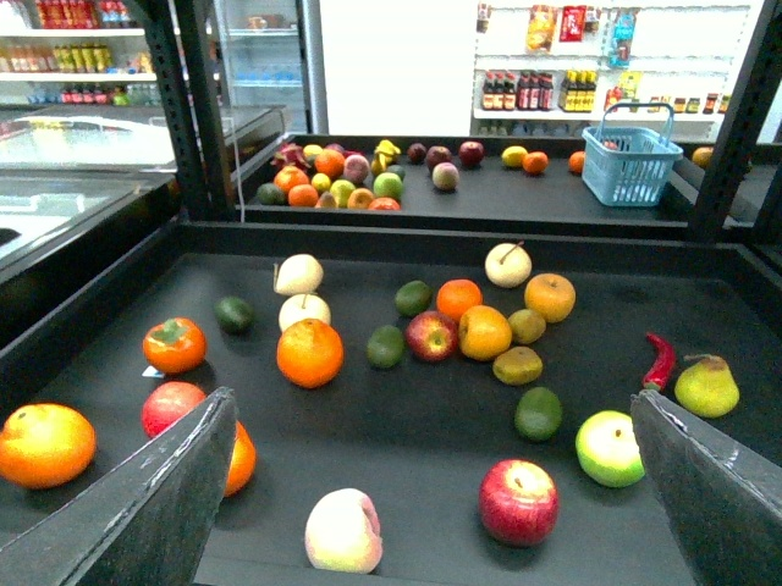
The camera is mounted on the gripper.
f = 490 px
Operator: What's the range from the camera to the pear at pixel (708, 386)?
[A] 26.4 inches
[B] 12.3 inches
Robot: [A] 26.4 inches
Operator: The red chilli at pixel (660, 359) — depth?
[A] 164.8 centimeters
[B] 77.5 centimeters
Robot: [B] 77.5 centimeters
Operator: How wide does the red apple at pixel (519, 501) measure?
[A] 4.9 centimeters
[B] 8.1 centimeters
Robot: [B] 8.1 centimeters
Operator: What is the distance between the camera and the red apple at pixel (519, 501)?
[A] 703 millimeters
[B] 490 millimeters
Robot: [B] 490 millimeters
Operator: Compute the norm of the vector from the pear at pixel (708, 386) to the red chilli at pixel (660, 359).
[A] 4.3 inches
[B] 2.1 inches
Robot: [A] 4.3 inches
